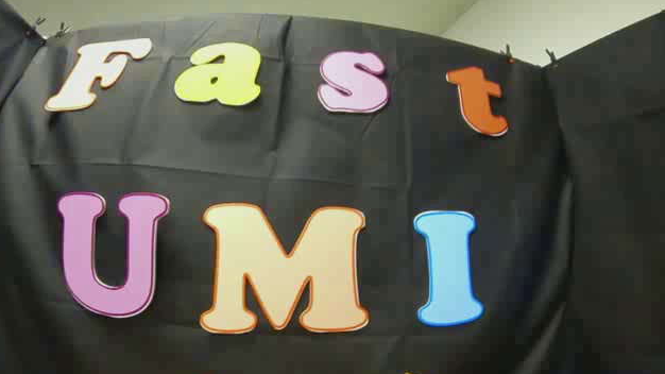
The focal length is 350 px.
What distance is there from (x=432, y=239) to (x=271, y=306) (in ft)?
1.247

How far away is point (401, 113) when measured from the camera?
810mm

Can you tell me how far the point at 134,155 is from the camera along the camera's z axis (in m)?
0.672

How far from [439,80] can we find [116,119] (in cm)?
83.2

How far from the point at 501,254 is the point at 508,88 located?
57.4 cm

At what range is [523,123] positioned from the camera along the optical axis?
2.849 feet

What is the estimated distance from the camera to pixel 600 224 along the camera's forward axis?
0.682 m

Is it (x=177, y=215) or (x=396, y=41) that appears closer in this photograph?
(x=177, y=215)

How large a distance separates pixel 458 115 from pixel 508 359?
71.3 cm

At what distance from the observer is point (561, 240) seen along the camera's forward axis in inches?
28.50

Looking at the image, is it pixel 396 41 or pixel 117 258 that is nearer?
pixel 117 258

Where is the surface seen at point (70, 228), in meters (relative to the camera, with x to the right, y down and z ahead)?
(-0.584, 0.084, 0.592)

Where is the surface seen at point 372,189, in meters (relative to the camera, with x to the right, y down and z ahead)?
(0.087, 0.005, 0.738)

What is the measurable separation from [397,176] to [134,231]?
23.04 inches

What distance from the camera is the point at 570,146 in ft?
2.743

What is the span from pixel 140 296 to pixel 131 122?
0.455m

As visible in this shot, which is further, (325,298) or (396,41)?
(396,41)

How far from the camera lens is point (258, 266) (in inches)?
25.24

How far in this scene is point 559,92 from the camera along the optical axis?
0.937 meters

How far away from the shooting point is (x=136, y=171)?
26.03 inches

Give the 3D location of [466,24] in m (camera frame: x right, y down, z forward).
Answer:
(0.841, -1.176, 1.792)
